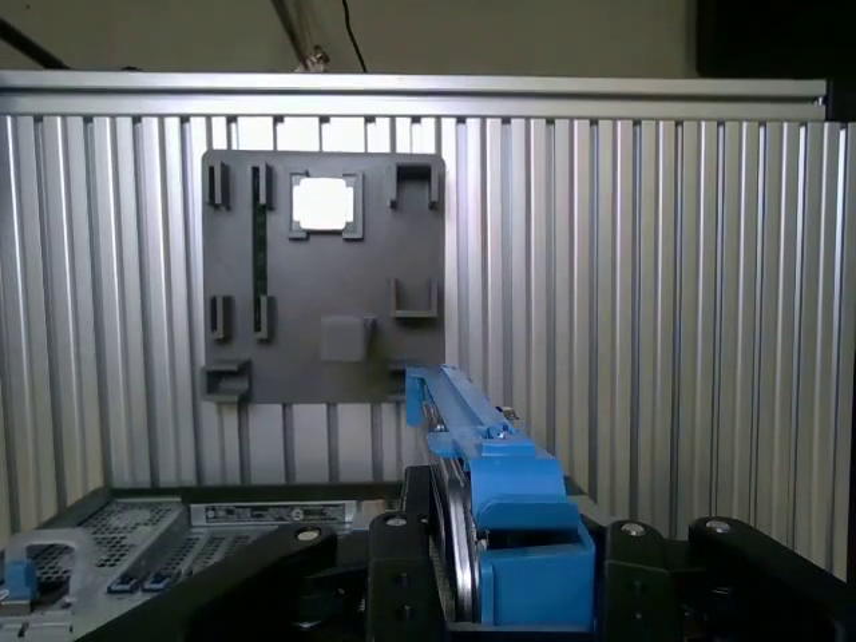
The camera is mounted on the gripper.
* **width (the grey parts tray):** 20.3 centimeters
